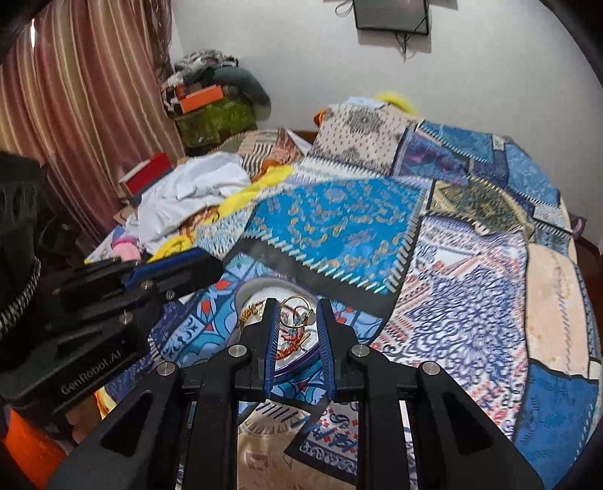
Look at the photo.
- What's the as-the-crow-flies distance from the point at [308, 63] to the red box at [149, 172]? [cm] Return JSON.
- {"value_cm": 114.4}
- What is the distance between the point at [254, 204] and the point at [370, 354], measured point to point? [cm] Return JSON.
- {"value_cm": 30.3}
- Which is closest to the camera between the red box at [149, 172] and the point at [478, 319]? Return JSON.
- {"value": "point at [478, 319]"}
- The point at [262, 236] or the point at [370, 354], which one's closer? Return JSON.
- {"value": "point at [370, 354]"}
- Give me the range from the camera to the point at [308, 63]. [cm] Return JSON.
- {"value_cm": 112.5}
